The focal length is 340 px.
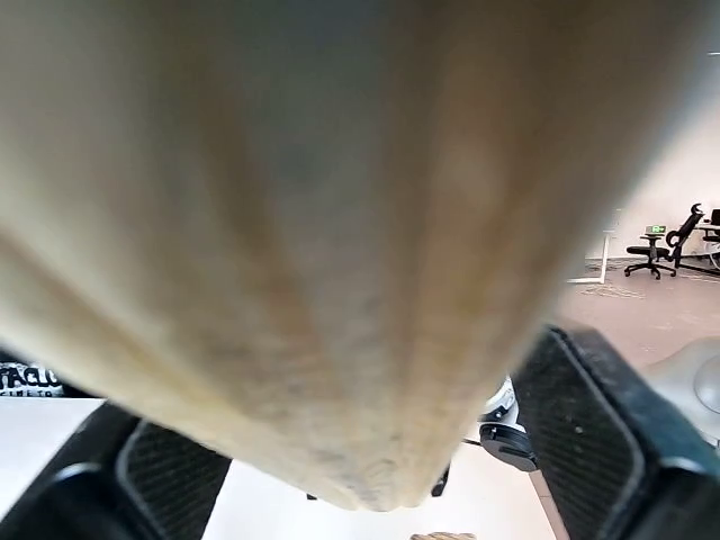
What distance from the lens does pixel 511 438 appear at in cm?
29.0

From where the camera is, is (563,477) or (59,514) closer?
(59,514)

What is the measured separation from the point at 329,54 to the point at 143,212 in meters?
0.052

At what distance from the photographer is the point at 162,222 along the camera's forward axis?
0.063 metres

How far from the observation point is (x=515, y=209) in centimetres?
7.0

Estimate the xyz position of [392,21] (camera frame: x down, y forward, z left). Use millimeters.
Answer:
(-63, 79, -5)

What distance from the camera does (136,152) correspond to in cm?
6.6

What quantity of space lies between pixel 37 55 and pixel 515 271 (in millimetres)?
112

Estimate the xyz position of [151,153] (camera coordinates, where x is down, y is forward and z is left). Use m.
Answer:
(-0.027, 0.066, 0.042)

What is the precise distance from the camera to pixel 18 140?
70mm

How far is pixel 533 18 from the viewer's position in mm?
82

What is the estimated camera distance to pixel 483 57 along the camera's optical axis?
7.9cm

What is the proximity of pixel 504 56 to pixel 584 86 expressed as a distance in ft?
0.067

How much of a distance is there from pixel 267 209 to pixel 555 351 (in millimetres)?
59

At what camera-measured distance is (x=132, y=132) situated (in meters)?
0.068

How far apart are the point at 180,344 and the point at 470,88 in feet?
0.254

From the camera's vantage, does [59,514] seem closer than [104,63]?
Yes

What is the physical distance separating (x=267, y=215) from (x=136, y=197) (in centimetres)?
2.5

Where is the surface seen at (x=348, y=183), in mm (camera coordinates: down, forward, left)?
(-21, 66, 4)

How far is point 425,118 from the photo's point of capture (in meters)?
0.070
